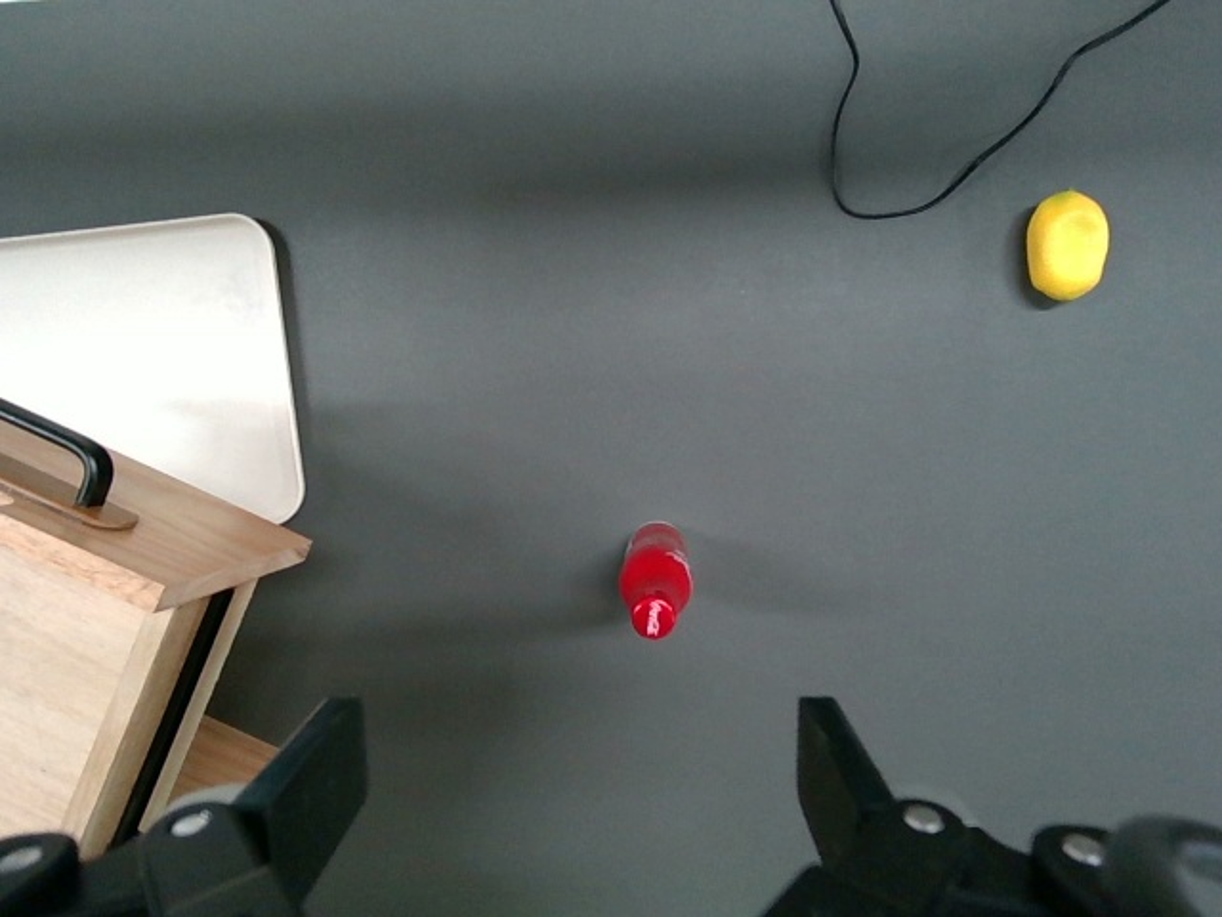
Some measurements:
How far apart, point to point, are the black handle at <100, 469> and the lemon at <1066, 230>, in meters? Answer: Close to 0.657 m.
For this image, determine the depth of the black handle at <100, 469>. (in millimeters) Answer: That's 377 mm.
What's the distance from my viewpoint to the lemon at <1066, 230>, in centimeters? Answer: 55.4 cm from the camera.
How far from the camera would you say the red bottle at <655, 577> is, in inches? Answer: Maybe 19.1 in.
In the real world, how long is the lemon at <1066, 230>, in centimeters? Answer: Estimated 8.3 cm.
